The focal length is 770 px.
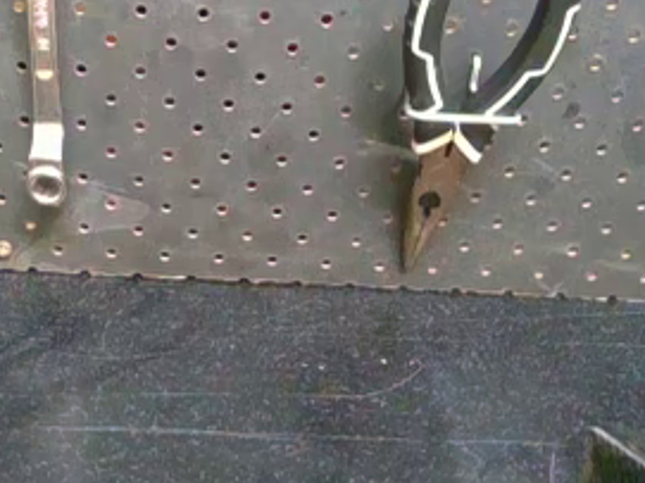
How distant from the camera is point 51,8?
0.30 m

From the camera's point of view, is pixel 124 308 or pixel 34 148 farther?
pixel 124 308

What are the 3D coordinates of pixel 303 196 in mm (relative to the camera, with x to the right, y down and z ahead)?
(-10, -21, 361)

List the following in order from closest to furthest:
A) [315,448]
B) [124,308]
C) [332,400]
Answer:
1. [315,448]
2. [332,400]
3. [124,308]

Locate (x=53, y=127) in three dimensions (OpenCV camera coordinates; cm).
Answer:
(-11.8, -5.0, 32.5)

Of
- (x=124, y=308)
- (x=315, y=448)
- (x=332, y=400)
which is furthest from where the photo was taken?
(x=124, y=308)

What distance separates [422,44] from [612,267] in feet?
0.55

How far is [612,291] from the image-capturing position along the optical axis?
1.339 feet

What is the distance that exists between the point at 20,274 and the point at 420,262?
0.19m

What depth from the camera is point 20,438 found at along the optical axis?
0.28 m

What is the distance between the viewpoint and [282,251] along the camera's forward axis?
14.70 inches

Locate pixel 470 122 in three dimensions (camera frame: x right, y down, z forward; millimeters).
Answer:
(57, -48, 322)

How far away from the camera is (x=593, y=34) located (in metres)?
0.34

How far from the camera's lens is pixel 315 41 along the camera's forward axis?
1.068 feet

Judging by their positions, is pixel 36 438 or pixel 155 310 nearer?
pixel 36 438

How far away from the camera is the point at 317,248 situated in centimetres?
37.6

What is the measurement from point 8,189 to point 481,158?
21.7 cm

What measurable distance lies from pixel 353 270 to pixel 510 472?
11.8cm

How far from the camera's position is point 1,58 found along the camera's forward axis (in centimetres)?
31.0

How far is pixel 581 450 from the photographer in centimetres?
32.2

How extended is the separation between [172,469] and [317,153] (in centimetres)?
15.1

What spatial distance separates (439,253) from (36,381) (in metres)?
0.20
